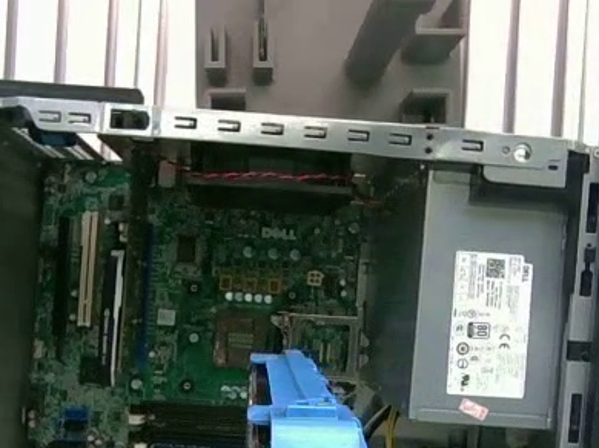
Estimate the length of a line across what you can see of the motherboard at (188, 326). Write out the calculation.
Real span ≈ 24.7 cm
Edges: (35, 315), (361, 340)
Span in pixels = √((361 - 35)² + (340 - 315)²) = 327 px
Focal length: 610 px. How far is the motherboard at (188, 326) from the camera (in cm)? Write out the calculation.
Distance from the camera = focal length × real span / span in pixels = 610 × 24.7 / 327 = 46.1 cm
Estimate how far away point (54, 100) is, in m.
0.308
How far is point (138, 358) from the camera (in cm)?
46.3
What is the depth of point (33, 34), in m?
0.480
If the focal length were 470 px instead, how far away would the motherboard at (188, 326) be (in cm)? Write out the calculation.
Distance from the camera = focal length × real span / span in pixels = 470 × 24.7 / 327 = 35.5 cm
